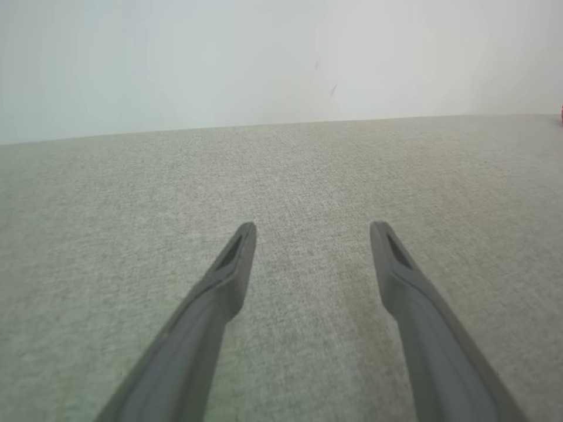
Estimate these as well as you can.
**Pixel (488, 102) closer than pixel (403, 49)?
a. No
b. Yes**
a. No

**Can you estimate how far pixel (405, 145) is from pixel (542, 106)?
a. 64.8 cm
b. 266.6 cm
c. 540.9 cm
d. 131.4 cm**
a. 64.8 cm

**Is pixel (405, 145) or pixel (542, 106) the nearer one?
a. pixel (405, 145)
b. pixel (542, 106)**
a. pixel (405, 145)

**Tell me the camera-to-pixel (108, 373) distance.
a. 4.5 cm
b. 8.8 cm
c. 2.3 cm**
b. 8.8 cm

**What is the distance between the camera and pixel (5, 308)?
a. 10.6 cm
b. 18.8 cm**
a. 10.6 cm

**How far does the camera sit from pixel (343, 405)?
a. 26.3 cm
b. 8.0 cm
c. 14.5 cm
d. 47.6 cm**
b. 8.0 cm

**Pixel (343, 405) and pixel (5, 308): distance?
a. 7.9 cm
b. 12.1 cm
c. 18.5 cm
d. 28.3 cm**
b. 12.1 cm

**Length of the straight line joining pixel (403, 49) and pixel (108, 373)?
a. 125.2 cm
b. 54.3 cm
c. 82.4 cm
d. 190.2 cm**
b. 54.3 cm

